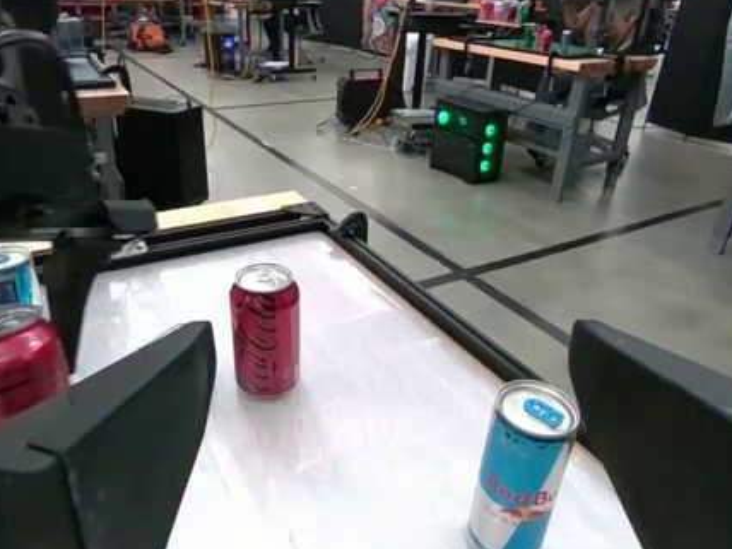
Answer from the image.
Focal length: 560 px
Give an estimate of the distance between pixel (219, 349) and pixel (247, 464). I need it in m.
0.171 m
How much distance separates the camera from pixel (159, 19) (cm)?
667.5 cm
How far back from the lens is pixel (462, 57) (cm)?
430.7 cm
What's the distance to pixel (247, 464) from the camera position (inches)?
18.8 in
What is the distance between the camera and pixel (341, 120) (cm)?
543.1 cm
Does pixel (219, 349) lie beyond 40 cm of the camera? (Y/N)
Y
